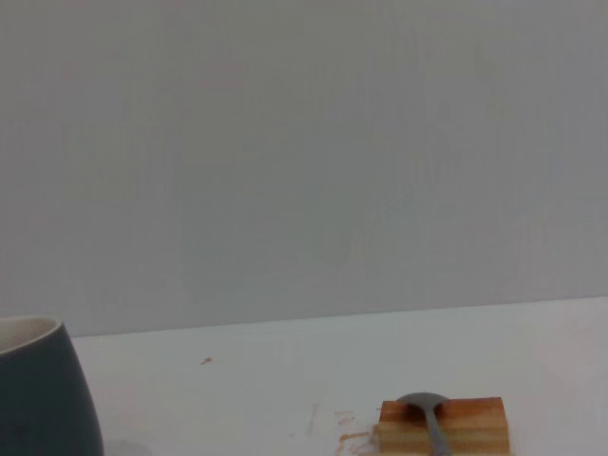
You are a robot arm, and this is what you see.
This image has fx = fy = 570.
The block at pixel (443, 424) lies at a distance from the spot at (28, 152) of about 430 mm.
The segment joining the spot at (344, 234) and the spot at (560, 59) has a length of 217 mm.
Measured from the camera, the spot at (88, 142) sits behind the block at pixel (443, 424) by 226 mm.
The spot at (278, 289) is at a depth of 519 mm.
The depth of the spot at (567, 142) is 457 mm.
